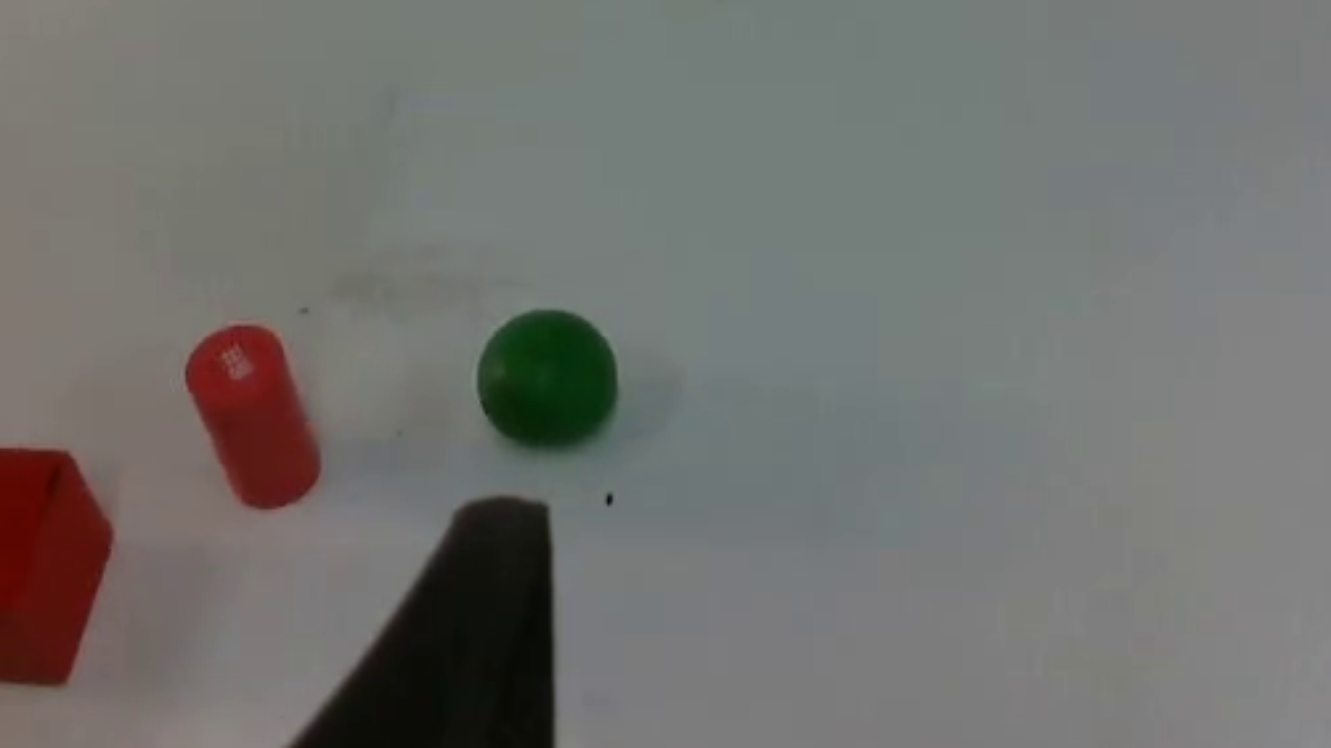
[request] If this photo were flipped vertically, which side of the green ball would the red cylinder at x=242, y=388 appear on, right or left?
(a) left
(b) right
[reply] a
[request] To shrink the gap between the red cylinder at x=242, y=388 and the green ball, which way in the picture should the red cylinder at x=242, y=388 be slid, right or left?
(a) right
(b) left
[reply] a
